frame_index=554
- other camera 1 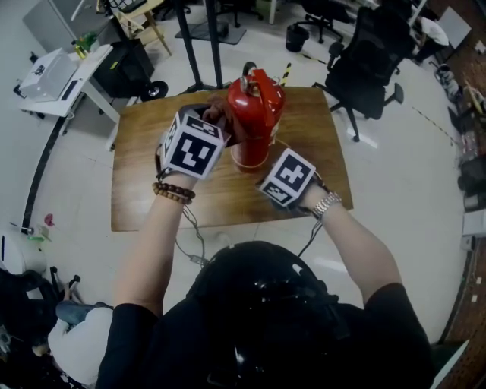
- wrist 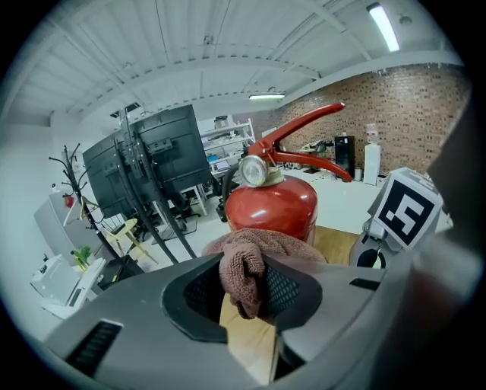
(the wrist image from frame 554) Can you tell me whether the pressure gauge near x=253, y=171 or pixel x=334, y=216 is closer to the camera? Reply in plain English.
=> Comparing the pressure gauge near x=253, y=171 and pixel x=334, y=216, the smaller distance from the camera belongs to the pressure gauge near x=253, y=171.
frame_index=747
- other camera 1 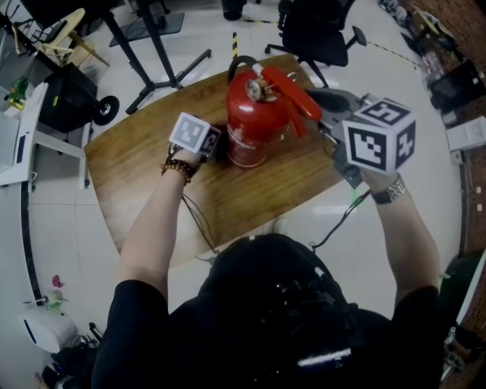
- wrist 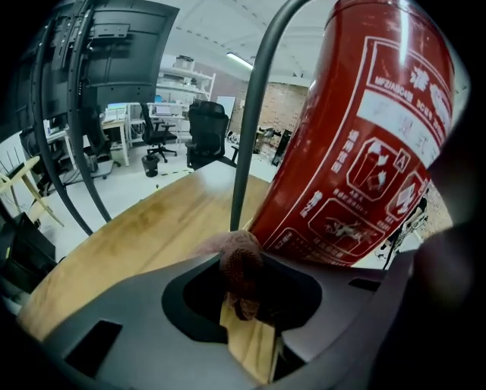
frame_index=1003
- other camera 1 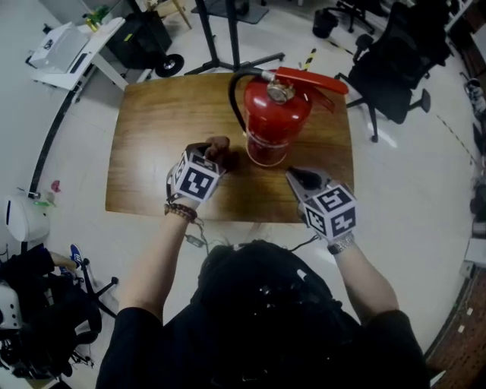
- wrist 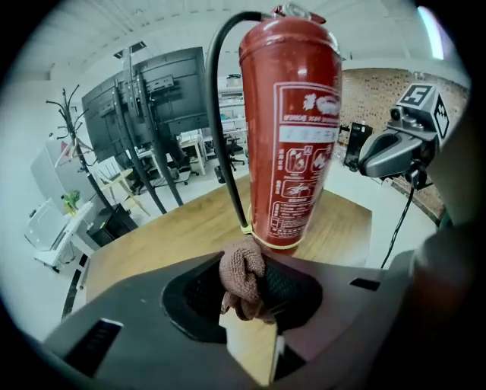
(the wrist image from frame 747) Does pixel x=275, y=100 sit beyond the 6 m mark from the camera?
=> no
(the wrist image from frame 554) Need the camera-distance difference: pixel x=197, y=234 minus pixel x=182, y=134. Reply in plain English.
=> Behind pixel x=182, y=134, at a greater camera distance, sits pixel x=197, y=234, by 1.04 m.
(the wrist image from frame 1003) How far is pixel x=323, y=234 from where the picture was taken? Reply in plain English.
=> From where the picture was taken, pixel x=323, y=234 is about 0.27 m away.
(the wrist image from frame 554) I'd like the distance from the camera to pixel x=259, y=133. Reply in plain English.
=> Measured from the camera, pixel x=259, y=133 is 4.32 m away.
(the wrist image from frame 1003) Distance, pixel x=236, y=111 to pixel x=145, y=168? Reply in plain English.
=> The distance of pixel x=236, y=111 from pixel x=145, y=168 is about 3.23 m.
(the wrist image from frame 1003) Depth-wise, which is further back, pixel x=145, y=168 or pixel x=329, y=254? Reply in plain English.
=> Comparing pixel x=329, y=254 and pixel x=145, y=168, the more distant object is pixel x=145, y=168.
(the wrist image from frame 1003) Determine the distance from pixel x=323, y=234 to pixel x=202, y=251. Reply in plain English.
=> As the crow flies, pixel x=323, y=234 to pixel x=202, y=251 is 0.34 m.
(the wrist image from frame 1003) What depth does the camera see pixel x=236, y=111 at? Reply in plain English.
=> The image puts pixel x=236, y=111 at a depth of 3.48 m.
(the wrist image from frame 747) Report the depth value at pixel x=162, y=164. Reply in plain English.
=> From where the picture was taken, pixel x=162, y=164 is about 1.76 m away.
